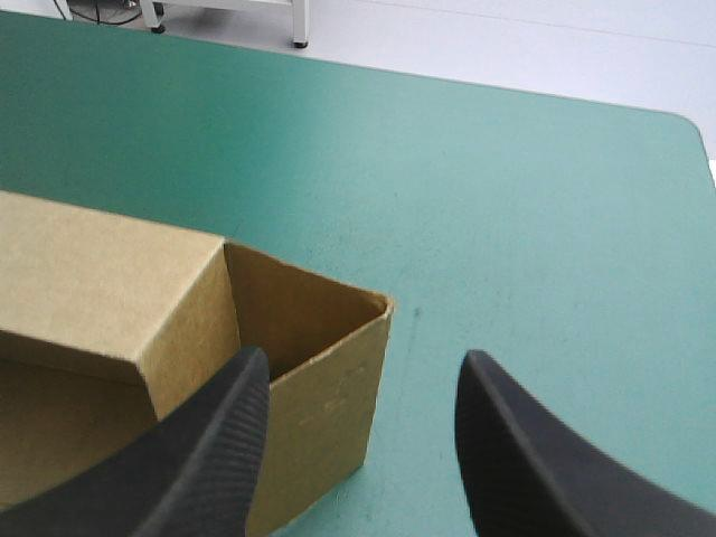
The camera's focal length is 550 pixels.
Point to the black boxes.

I can't find the black boxes in this picture.

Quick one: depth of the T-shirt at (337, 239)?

I'd need a view that shows the T-shirt, and this one doesn't.

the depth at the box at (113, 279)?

roughly 274 mm

